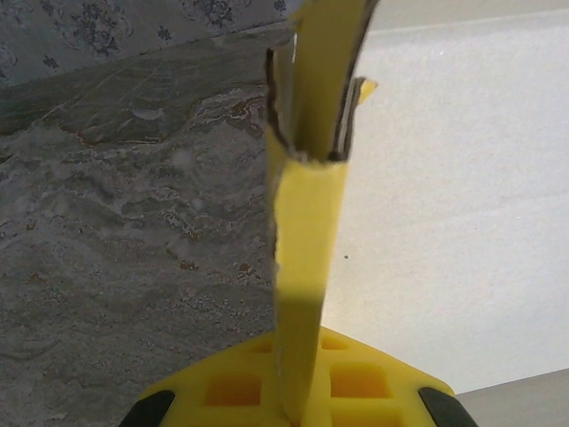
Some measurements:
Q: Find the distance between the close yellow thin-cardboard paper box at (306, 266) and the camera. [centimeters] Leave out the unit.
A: 4.2
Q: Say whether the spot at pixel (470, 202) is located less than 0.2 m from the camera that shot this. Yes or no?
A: Yes.
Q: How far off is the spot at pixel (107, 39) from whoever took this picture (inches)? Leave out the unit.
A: 14.1
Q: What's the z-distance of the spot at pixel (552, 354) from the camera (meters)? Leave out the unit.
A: 0.141
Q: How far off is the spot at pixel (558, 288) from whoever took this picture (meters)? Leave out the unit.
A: 0.127
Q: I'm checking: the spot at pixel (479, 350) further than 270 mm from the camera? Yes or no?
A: No.
